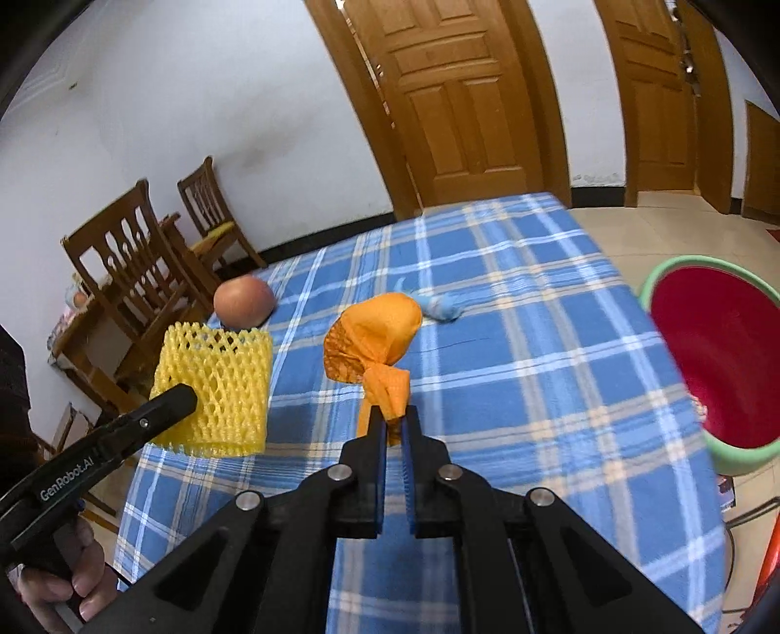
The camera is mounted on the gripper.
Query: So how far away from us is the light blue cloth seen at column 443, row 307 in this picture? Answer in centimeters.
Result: 23.3 centimetres
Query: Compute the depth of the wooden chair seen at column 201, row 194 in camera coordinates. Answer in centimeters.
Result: 149.6 centimetres
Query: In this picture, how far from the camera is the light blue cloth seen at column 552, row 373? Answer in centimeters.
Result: 17.9 centimetres
